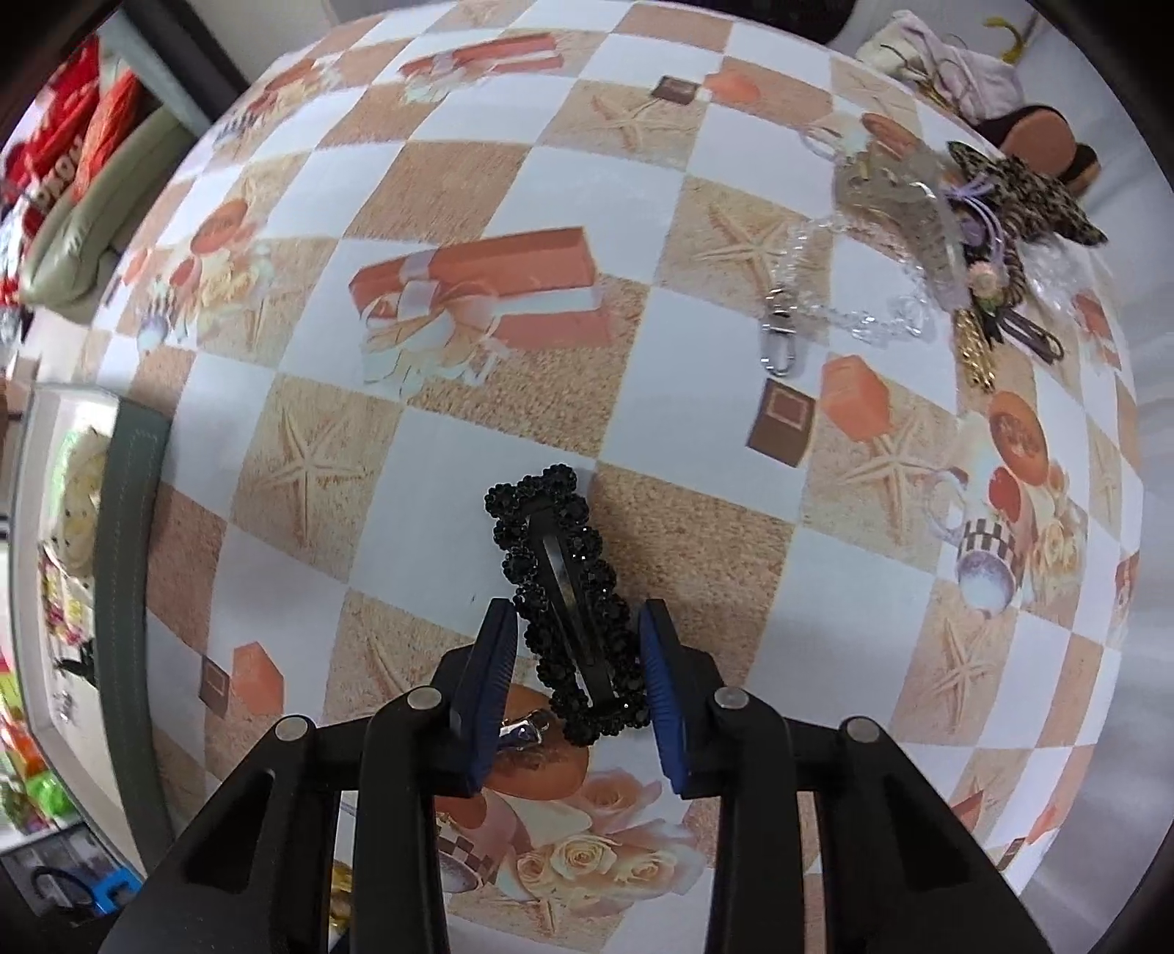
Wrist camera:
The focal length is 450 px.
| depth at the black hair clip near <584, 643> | 11.7 centimeters |
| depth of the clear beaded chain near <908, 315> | 13.5 centimeters |
